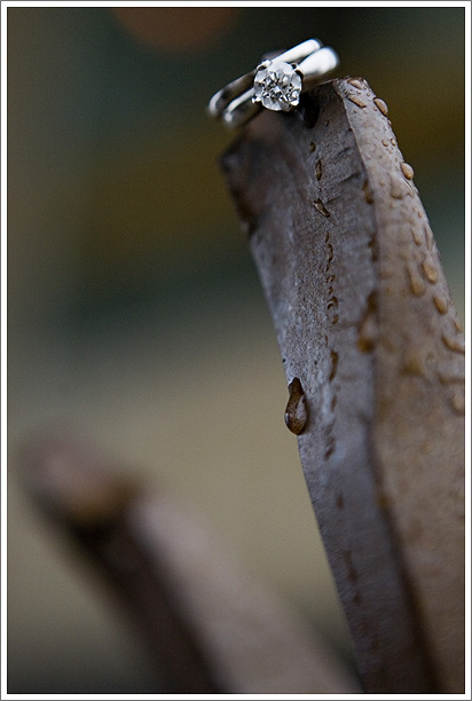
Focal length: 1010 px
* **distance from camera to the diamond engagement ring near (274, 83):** 14.9 centimeters
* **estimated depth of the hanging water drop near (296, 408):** 14.2 centimeters
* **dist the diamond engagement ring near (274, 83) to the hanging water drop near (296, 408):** 4.8 centimeters
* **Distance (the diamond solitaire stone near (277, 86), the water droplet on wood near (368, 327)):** 4.2 centimeters
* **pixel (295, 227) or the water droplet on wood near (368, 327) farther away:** pixel (295, 227)
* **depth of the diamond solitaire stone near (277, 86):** 14.8 centimeters
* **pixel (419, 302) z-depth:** 13.1 centimeters
